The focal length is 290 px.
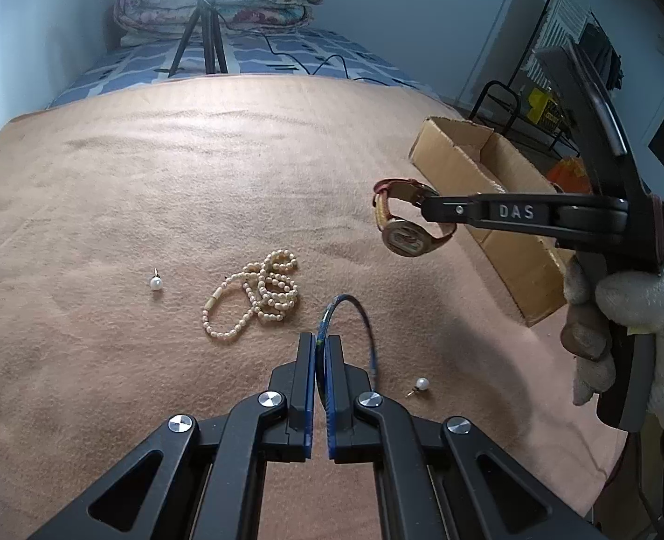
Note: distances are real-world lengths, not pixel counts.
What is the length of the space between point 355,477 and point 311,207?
20.9 cm

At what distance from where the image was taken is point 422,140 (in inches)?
12.05

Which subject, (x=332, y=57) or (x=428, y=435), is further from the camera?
(x=332, y=57)

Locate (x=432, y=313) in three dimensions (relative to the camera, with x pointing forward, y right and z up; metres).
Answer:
(0.213, 0.079, -0.034)

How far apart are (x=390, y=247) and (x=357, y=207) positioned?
8.5 cm

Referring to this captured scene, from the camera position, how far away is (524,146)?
175.2 cm

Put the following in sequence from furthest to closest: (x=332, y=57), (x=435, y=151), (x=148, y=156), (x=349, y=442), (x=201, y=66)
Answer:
(x=332, y=57) → (x=201, y=66) → (x=435, y=151) → (x=148, y=156) → (x=349, y=442)

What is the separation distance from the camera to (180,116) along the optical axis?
0.963 feet

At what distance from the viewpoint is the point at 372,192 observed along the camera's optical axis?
0.280m

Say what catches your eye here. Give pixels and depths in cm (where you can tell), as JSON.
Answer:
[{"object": "pearl necklace", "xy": [260, 296]}, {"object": "pearl earring", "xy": [156, 282], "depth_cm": 16.5}, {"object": "blue bangle", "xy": [348, 323]}, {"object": "tan blanket", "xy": [176, 171], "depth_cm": 23.5}]

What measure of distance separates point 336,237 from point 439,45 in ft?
6.605

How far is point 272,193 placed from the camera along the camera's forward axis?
244 mm

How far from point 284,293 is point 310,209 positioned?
3.57 inches

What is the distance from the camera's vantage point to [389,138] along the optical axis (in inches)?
14.45

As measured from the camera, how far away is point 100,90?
0.347 metres

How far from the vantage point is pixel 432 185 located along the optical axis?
318mm

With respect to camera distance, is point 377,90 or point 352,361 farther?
point 377,90

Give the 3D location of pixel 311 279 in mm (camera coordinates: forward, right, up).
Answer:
(203, -15, -7)
